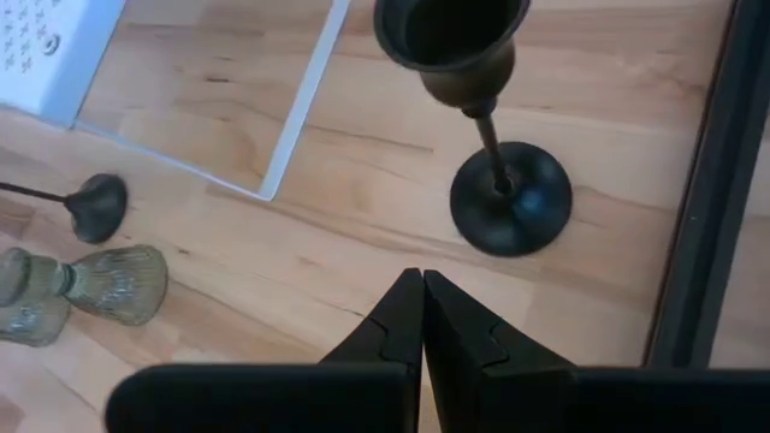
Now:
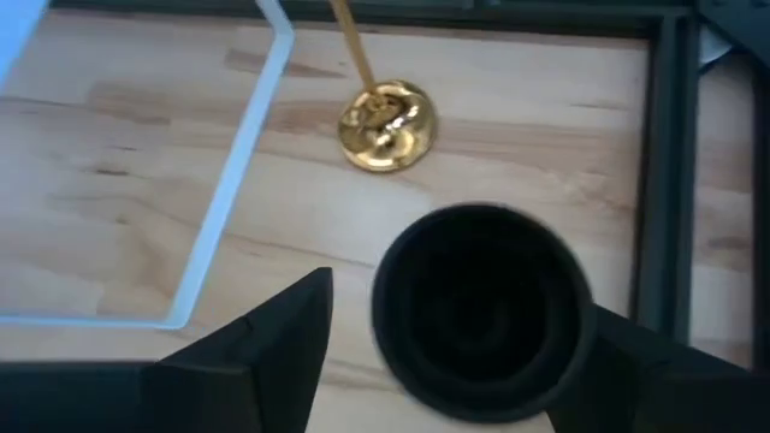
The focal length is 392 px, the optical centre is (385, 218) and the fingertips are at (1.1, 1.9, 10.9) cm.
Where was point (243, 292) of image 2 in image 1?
[319, 172]
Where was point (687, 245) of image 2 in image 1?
[760, 117]
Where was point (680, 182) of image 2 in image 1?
[761, 54]
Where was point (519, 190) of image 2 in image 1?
[582, 76]
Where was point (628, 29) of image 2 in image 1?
out of view
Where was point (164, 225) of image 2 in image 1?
[258, 121]
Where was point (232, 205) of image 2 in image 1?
[313, 100]
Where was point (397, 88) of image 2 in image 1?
out of view
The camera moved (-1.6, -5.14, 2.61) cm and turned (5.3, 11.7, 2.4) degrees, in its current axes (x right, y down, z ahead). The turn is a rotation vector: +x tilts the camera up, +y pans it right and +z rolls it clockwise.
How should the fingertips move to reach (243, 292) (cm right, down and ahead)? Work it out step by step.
Match in image 1: (319, 172)
Lens distortion: small
Corrected for the turn = (319, 172) rotated by (-5.3, -11.7, -2.4) degrees = (232, 212)
Disparity in y = 212 - 292 = -80 px
Pixels from centre = 212 - 218 = -6 px
Depth = (focal length * move down - pixels from centre * move ahead) / disparity = (392 * (-5.14) - (-6) * 2.61) / (-80) = (-2014.88 - (-15.66)) / (-80) = -1999.22 / (-80) = 25.0 cm
Right of the camera = (x - centre x) * depth / focal length = (243 - 385) * 25.0 / 392 = -9.1 cm
Down from the camera = (y - centre y) * depth / focal length = (292 - 218) * 25.0 / 392 = 4.7 cm
Offset = (right, down, depth) - fingertips = (-9.1, 4.7, 25.0) - (1.1, 1.9, 10.9) = (-10.2, 2.8, 14.1) cm
Between the fingers? no
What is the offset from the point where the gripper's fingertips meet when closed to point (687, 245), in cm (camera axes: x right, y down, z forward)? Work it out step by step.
Match in image 1: (760, 117)
Lens distortion: small
Corrected for the turn = (760, 117) rotated by (-5.3, -11.7, -2.4) degrees = (622, 155)
Disparity in y = 155 - 245 = -90 px
Pixels from centre = 155 - 218 = -63 px
Depth = (focal length * move down - pixels from centre * move ahead) / disparity = (392 * (-5.14) - (-63) * 2.61) / (-90) = (-2014.88 - (-164.43)) / (-90) = -1850.45 / (-90) = 20.6 cm
Right of the camera: about 16.1 cm
Down from the camera: about 1.5 cm
Offset = (right, down, depth) - fingertips = (16.1, 1.5, 20.6) - (1.1, 1.9, 10.9) = (15.0, -0.4, 9.7) cm
Between the fingers? no
